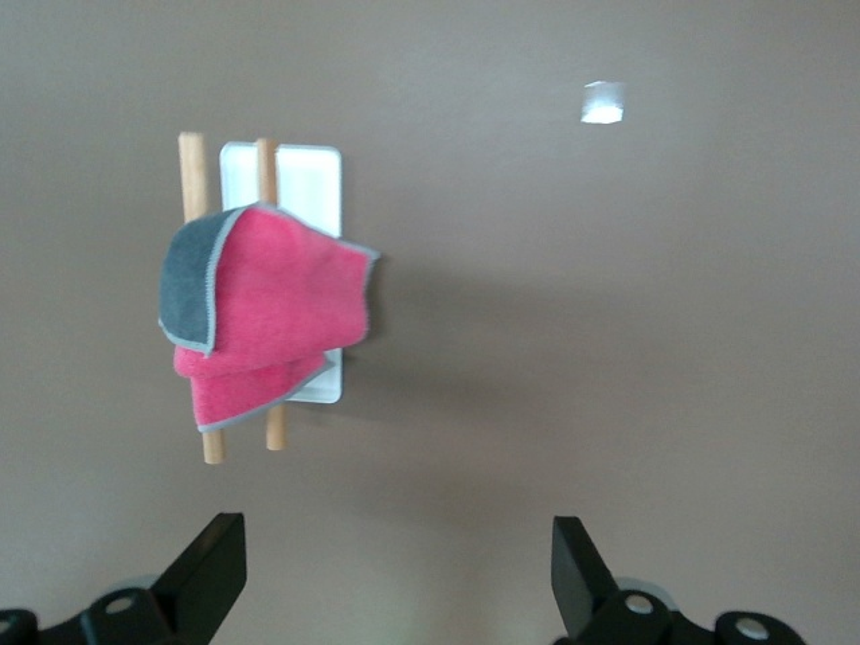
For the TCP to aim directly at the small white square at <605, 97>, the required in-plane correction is 15cm right and 23cm up.
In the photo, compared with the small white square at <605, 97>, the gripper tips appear lower.
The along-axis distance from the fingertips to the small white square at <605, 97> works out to 29cm.
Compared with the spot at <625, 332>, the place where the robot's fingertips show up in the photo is lower.
